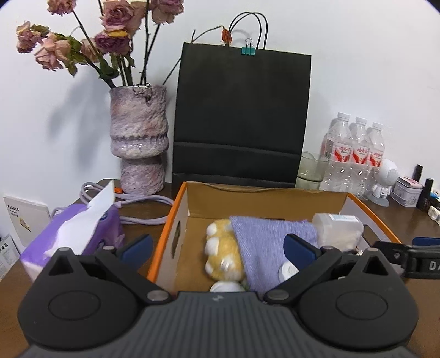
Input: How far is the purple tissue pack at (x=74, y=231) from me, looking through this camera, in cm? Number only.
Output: 17.8
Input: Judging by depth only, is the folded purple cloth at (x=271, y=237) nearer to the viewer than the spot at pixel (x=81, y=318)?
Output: no
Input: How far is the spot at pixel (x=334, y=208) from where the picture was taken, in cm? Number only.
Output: 36.8
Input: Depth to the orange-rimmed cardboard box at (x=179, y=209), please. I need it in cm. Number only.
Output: 28.4
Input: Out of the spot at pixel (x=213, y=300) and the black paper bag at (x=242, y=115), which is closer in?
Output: spot at pixel (x=213, y=300)
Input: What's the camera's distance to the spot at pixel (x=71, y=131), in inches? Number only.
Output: 19.1
